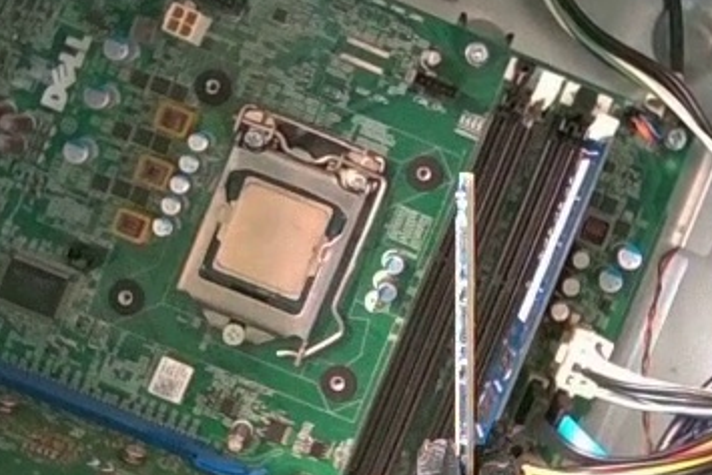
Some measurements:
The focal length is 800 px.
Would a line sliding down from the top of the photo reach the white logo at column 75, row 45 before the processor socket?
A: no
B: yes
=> B
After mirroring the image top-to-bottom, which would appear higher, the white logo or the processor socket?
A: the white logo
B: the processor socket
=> B
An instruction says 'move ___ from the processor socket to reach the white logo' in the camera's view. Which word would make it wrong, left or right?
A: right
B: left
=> A
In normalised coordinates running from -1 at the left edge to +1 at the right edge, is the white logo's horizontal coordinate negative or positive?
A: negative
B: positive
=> A
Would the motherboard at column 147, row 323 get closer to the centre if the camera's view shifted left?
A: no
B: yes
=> B
